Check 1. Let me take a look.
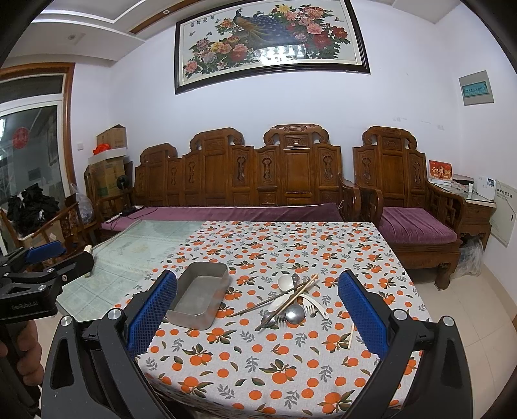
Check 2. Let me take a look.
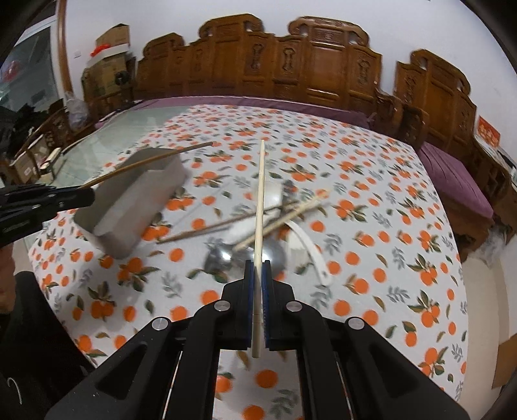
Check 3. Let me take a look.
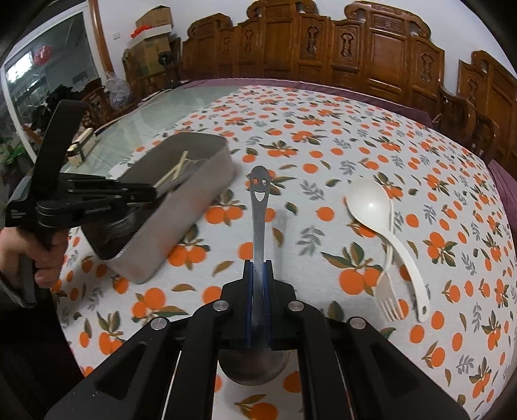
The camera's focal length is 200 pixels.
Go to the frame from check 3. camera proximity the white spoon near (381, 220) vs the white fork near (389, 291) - the white fork
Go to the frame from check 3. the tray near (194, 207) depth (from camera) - 0.22 meters
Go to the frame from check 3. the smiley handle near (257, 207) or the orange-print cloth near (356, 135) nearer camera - the smiley handle
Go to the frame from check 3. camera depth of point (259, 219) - 0.14 meters
